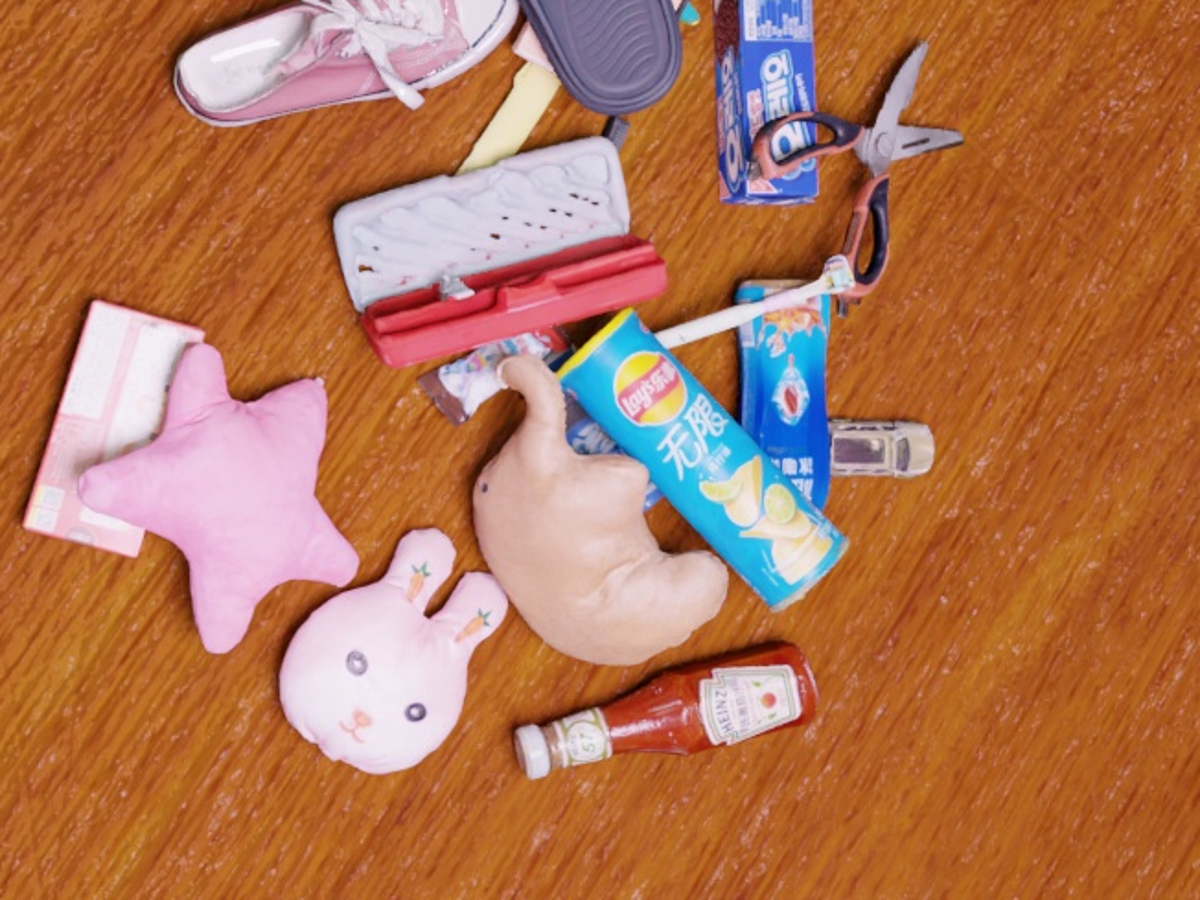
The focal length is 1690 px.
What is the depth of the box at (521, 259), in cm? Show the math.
Edges: (347, 291), (630, 211)
Physical span ≈ 19.2 cm
Apparent span = √((630 - 347)² + (291 - 211)²) = 294 px
Distance = focal length · physical span / apparent span = 1690 · 19.2 / 294 = 110.4 cm
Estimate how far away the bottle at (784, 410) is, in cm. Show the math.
Edges: (816, 297), (816, 513)
Physical span ≈ 14.9 cm
Apparent span = 513 - 297 = 216 px
Distance = focal length · physical span / apparent span = 1690 · 14.9 / 216 = 116.6 cm
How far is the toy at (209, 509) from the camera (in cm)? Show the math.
Edges: (175, 365), (355, 577)
Physical span ≈ 17.7 cm
Apparent span = √((355 - 175)² + (577 - 365)²) = 278 px
Distance = focal length · physical span / apparent span = 1690 · 17.7 / 278 = 107.6 cm
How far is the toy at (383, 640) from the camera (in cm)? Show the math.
Edges: (488, 574), (323, 754)
Physical span ≈ 16.0 cm
Apparent span = √((488 - 323)² + (754 - 574)²) = 244 px
Distance = focal length · physical span / apparent span = 1690 · 16.0 / 244 = 110.8 cm
